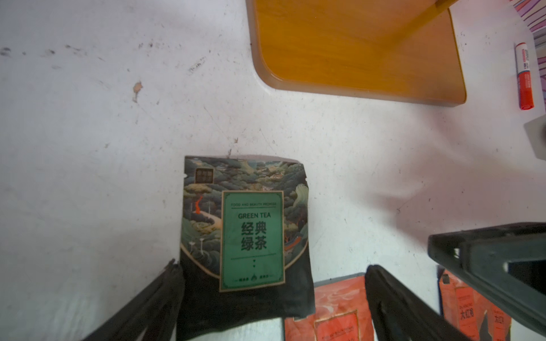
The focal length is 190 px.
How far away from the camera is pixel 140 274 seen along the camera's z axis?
3.63 inches

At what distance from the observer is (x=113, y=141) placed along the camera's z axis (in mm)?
92

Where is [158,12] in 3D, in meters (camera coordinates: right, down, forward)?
(-0.065, -0.084, 0.107)

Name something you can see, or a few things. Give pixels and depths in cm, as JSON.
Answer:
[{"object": "green label", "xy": [250, 239], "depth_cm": 11.1}]

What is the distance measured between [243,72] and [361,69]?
4.11 inches

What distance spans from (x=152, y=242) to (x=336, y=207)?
0.121 metres

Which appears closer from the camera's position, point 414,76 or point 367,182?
point 367,182

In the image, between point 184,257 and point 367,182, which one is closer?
point 184,257

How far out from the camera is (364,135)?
168 millimetres

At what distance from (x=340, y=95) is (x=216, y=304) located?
0.162 meters

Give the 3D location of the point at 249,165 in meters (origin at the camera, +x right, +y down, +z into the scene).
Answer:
(-0.015, -0.003, 0.119)

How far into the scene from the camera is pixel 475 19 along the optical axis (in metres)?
0.323

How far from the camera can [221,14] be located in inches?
4.83

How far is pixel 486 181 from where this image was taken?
26.7 centimetres

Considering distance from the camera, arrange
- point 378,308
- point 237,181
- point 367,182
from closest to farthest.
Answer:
point 378,308 → point 237,181 → point 367,182

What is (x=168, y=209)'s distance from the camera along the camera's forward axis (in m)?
0.100

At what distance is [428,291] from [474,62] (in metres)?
0.339

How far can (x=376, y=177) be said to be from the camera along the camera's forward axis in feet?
0.555
